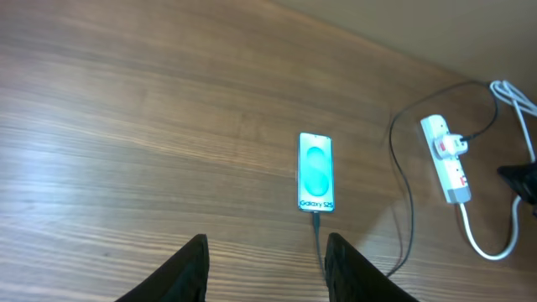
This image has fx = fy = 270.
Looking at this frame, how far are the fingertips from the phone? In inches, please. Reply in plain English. About 17 inches from the phone.
